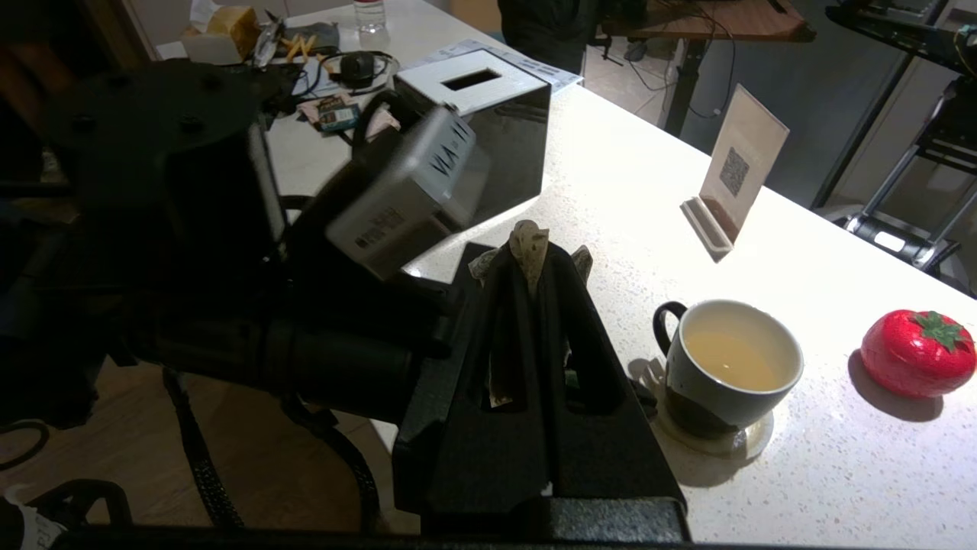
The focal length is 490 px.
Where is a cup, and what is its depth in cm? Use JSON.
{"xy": [734, 361], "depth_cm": 40.5}
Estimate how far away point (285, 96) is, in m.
0.864
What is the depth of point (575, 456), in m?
0.074
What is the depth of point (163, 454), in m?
1.275
